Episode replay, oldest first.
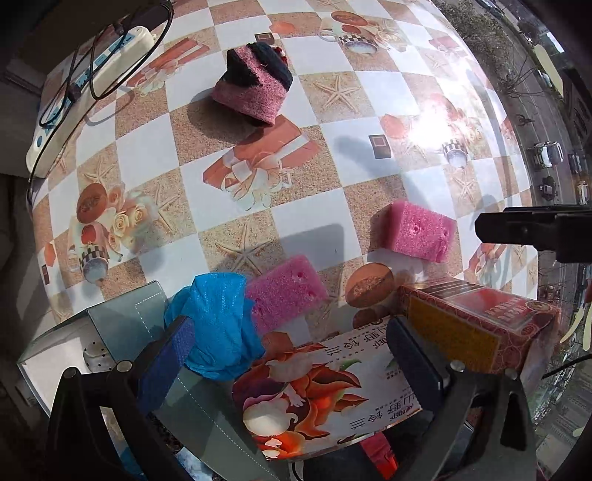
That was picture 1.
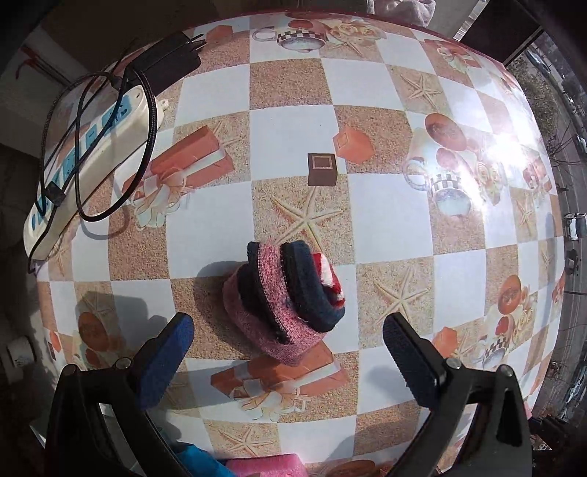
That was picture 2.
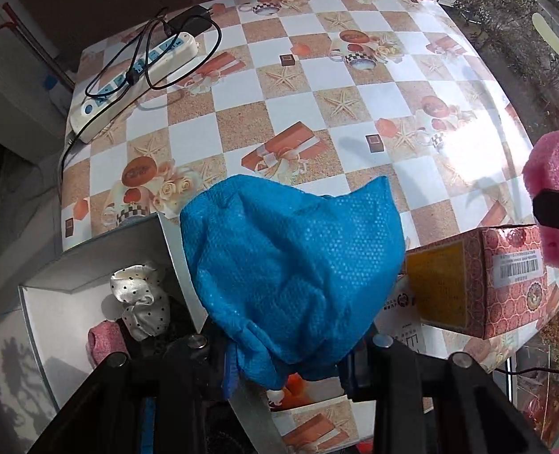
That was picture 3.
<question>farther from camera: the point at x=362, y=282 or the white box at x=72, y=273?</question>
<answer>It's the white box at x=72, y=273.</answer>
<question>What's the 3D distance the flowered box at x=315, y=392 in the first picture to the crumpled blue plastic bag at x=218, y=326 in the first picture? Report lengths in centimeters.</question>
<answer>Roughly 8.4 centimeters in a straight line.</answer>
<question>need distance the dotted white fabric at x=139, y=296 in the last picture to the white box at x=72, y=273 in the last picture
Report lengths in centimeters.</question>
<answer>Just about 9.9 centimeters.</answer>
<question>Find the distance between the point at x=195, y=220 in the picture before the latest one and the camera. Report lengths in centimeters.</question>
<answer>Depth: 14.9 centimeters.</answer>
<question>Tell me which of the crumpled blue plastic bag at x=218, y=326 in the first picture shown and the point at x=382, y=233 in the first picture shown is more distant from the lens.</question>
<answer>The point at x=382, y=233 in the first picture shown is the more distant one.</answer>
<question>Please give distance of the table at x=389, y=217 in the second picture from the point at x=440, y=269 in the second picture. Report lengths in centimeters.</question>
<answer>roughly 6.0 centimeters</answer>
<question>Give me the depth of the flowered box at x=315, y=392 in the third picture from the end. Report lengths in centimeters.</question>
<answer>Close to 14.1 centimeters.</answer>
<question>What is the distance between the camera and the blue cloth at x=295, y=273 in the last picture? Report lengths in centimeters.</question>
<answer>7.6 centimeters from the camera.</answer>
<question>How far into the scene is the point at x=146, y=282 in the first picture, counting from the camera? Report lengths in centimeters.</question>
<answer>It's about 18.3 centimeters away.</answer>
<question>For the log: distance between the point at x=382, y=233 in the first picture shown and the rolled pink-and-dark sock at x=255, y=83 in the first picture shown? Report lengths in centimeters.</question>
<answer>It comes to 17.1 centimeters.</answer>
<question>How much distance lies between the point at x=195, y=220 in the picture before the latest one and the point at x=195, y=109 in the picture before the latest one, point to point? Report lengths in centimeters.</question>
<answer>It comes to 10.0 centimeters.</answer>
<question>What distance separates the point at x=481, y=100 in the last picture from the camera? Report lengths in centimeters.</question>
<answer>Roughly 34.0 centimeters.</answer>
